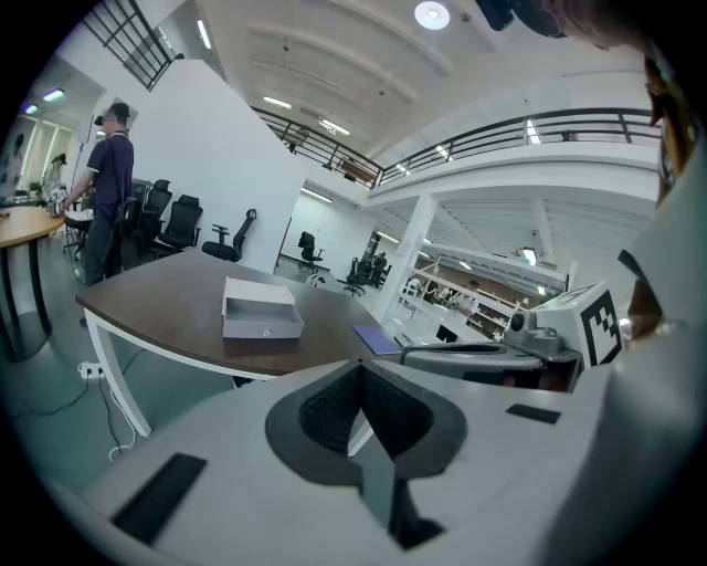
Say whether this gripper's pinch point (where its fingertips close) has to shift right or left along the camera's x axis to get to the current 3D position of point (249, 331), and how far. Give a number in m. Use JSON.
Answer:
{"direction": "left", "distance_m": 0.306}

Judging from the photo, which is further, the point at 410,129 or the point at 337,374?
the point at 410,129

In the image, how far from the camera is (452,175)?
1988 mm

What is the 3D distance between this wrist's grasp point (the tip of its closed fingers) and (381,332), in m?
0.77

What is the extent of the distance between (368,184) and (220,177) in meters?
3.98

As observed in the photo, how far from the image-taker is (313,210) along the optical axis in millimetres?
4969

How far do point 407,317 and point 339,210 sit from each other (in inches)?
159.51

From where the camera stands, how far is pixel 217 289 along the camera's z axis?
561 millimetres

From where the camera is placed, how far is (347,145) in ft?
13.08

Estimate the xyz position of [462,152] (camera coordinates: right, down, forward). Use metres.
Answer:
(1.851, -2.254, 2.164)

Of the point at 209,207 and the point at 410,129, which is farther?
the point at 410,129

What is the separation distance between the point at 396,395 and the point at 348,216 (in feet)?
19.10

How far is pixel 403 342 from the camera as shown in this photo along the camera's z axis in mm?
2480

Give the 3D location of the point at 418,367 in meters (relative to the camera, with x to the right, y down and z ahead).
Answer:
(0.048, 0.067, 0.115)

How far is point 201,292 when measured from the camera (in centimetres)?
48.6

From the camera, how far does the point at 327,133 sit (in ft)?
11.79

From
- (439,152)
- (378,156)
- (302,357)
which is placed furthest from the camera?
(378,156)

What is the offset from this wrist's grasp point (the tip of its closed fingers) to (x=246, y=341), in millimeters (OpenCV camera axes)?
(-313, 115, 291)

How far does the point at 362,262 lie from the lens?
5707 millimetres

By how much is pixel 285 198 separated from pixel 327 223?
2.71m

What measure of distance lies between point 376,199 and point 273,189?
2682 millimetres

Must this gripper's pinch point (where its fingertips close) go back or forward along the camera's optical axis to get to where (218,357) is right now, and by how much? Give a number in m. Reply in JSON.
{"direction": "forward", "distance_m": 0.191}

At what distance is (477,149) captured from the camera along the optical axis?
1.96 m

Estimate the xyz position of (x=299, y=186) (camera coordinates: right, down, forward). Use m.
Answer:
(-1.008, -1.701, 2.660)

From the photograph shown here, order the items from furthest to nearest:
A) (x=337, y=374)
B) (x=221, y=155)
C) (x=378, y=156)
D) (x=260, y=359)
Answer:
(x=378, y=156)
(x=221, y=155)
(x=260, y=359)
(x=337, y=374)

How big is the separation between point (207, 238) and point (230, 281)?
8.365 feet

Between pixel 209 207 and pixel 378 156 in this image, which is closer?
pixel 209 207
